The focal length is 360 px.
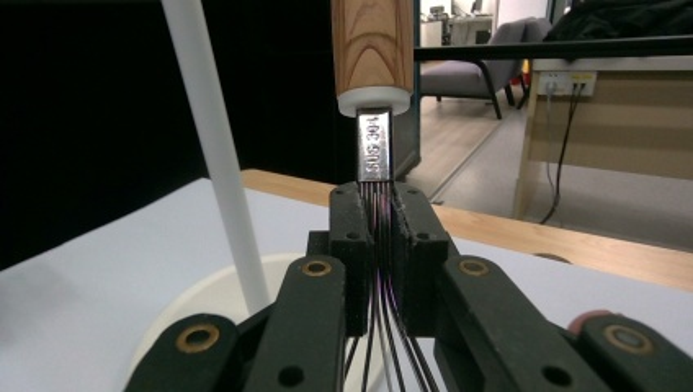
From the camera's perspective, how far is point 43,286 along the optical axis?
405 millimetres

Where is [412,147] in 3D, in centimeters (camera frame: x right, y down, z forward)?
(41.5, -29.7, 220.8)

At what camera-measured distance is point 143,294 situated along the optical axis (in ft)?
1.22

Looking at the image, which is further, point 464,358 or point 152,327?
point 152,327

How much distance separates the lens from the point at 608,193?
1796 millimetres

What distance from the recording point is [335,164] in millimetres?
1602

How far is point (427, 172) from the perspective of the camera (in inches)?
88.06

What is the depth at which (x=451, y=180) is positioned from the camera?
82.40 inches

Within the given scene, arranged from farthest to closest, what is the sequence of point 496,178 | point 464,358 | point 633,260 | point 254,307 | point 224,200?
point 496,178
point 633,260
point 254,307
point 224,200
point 464,358

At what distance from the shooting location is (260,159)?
1.63m

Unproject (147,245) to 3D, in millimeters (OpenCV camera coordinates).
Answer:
(-256, 65, 458)

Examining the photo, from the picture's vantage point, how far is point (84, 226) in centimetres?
105.4

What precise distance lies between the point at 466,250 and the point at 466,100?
3.83m

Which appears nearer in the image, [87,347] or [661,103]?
[87,347]

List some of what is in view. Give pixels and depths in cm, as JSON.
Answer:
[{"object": "whisk", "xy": [371, 49], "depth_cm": 9.7}]

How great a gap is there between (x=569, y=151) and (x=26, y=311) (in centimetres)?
153.3

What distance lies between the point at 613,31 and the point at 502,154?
127.9cm

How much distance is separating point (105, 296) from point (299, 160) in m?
1.31
